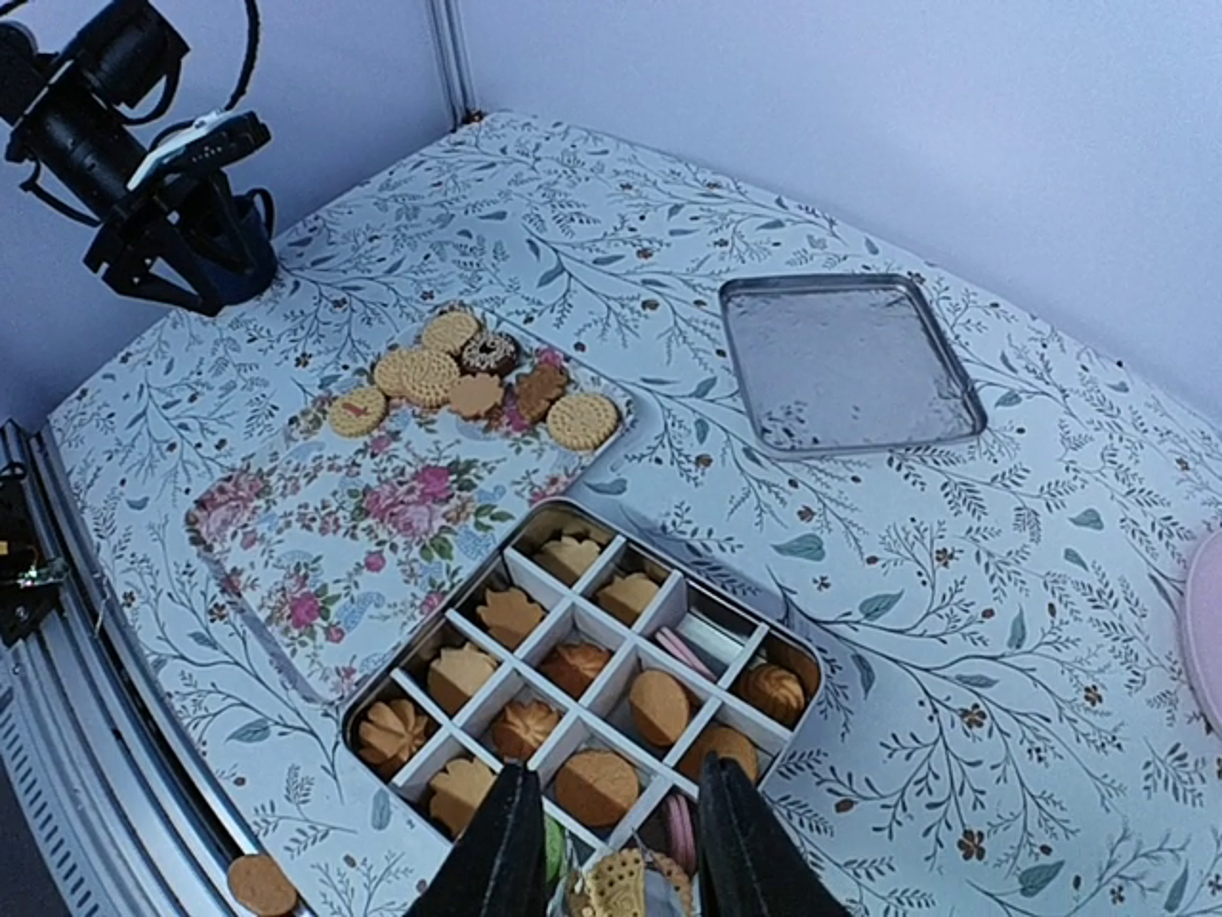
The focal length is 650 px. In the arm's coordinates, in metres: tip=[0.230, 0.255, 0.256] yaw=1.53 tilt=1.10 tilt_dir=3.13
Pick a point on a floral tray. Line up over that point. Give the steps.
Floral tray: pixel (337, 539)
Going straight down, the gripper lands at: (651, 852)
Gap right in the image ≈ -0.203 m
Gap up in the image ≈ 0.193 m
Image right, in the arm's axes = (cos(yaw), sin(yaw)) = (cos(1.53), sin(1.53)) = (0.041, 0.999)
Image up, in the arm's axes = (-sin(yaw), cos(yaw)) = (-0.999, 0.041)
Move = gap right × image right + gap up × image up = -0.203 × (0.041, 0.999) + 0.193 × (-0.999, 0.041) = (-0.201, -0.195) m
Target = tip + move = (0.230, 0.255) + (-0.201, -0.195) = (0.029, 0.060) m
Distance to move = √((-0.201)² + (-0.195)²) = 0.280 m
Lined up already (within 0.02 m)? 0.280 ≥ 0.02, so no
